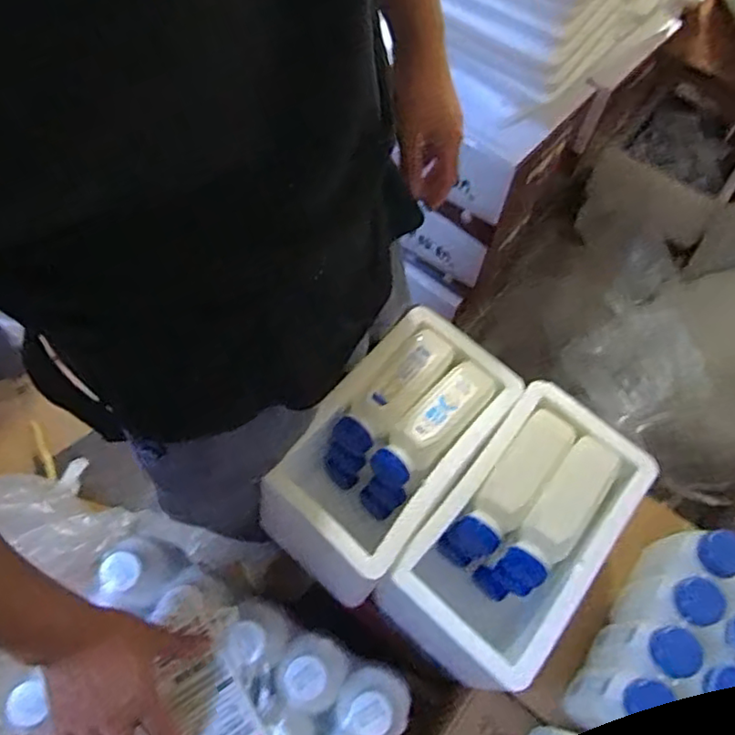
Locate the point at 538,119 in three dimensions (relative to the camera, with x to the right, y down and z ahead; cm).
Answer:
(22.2, -32.1, 81.3)

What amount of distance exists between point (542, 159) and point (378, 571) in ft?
2.070

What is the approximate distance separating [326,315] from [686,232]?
1046 mm

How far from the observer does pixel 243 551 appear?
3.419 feet

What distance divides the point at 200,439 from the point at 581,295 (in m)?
0.934

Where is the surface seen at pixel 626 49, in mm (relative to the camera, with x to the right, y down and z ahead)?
(360, -440, 868)

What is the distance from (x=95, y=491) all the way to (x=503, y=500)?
37.03 inches

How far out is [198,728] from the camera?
0.555 meters

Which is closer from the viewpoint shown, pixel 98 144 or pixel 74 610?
pixel 98 144

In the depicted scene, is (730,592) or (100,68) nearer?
(100,68)

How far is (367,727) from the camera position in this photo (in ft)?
1.843

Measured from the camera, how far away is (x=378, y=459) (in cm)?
59.9

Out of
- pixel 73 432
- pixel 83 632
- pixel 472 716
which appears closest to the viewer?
pixel 83 632

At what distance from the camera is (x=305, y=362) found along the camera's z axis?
44.8 cm

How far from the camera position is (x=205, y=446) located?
1.485ft

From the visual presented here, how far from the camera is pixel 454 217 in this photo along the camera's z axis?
930mm

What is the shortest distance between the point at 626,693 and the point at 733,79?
92.9cm

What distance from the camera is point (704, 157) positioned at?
135.0 cm

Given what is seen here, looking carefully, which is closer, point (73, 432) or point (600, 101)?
point (600, 101)

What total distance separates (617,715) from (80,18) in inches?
24.17

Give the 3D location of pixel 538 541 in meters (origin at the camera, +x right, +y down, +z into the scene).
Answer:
(0.156, 0.158, 0.570)

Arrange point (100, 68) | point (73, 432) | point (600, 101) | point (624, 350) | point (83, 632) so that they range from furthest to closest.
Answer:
point (73, 432), point (624, 350), point (600, 101), point (83, 632), point (100, 68)

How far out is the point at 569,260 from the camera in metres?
1.238
